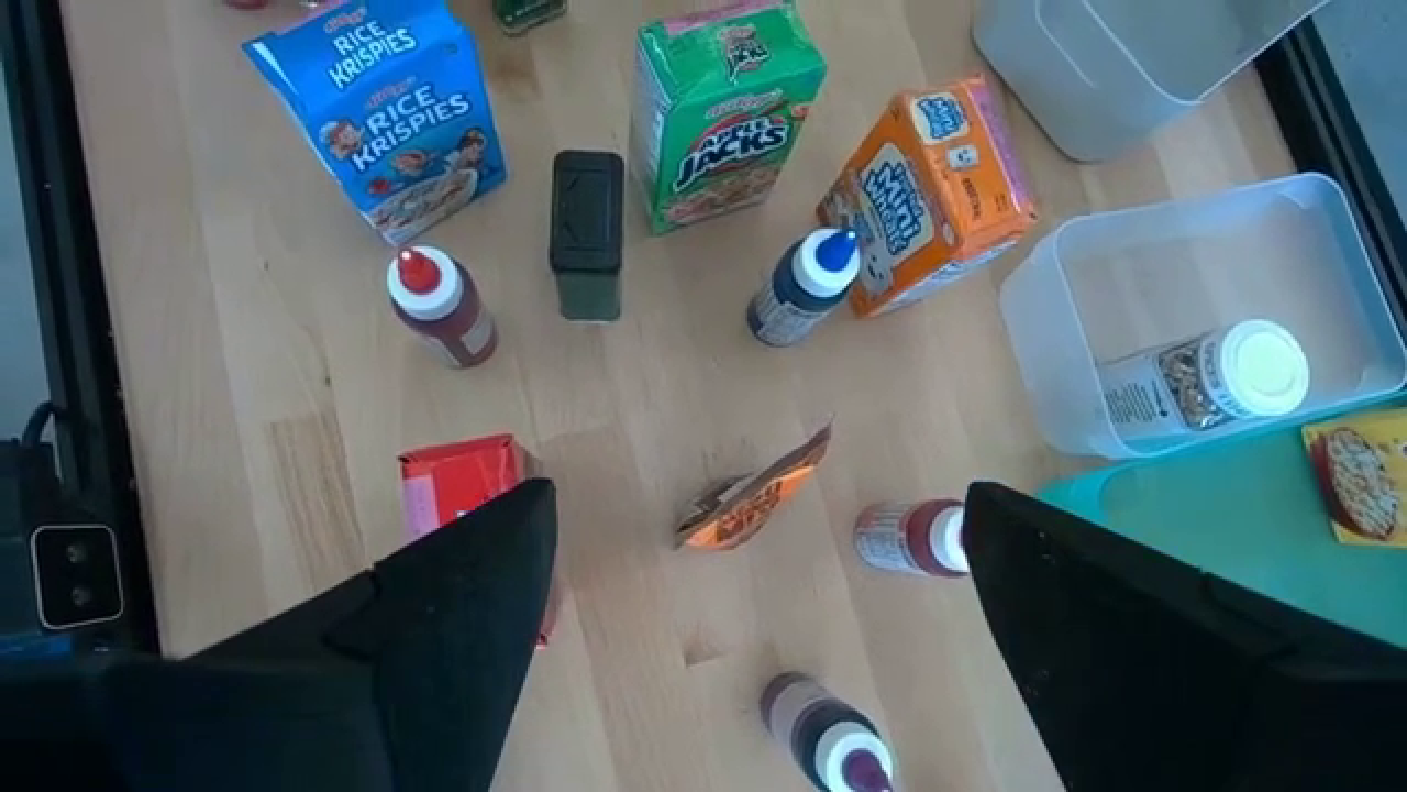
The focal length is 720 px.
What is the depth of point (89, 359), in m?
0.35
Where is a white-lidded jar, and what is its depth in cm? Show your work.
Location: (1199, 383)
Edge pixels: (1197, 336), (1215, 427)
Size in the image = √((1215 - 1197)² + (427 - 336)²) = 93 px
Physical size ≈ 4.3 cm
Distance = focal length · physical size / size in the image = 720 · 4.3 / 93 = 33.3 cm
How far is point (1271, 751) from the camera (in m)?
0.06
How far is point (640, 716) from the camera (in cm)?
35.8
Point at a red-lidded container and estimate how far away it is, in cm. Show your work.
Location: (906, 531)
Edge pixels: (912, 504), (912, 573)
Size in the image = 573 - 504 = 69 px
Physical size ≈ 3.1 cm
Distance = focal length · physical size / size in the image = 720 · 3.1 / 69 = 32.3 cm
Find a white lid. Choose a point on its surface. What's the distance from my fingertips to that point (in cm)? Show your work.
Where the fingertips would meet: at (770, 513), depth ≈ 10.9 cm
White lid: at (1263, 364), depth ≈ 31.7 cm
Forward = object depth - fingertip depth = 31.7 - 10.9 = 20.8 cm
Right of the fingertips ≈ 24.1 cm
Down from the fingertips ≈ -3.1 cm
Straight-line distance = √(forward² + right² + down²) = √(20.8² + 24.1² + (-3.1)²) = 32.0 cm
